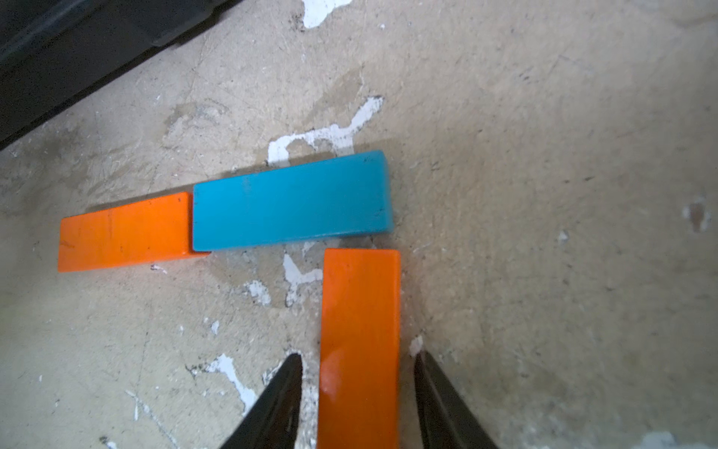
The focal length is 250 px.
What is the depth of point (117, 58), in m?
0.14
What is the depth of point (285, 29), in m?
0.13
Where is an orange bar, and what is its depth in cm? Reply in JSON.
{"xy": [362, 273], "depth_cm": 9.3}
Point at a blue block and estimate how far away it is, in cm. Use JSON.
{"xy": [327, 198], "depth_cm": 9.9}
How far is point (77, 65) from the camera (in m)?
0.14
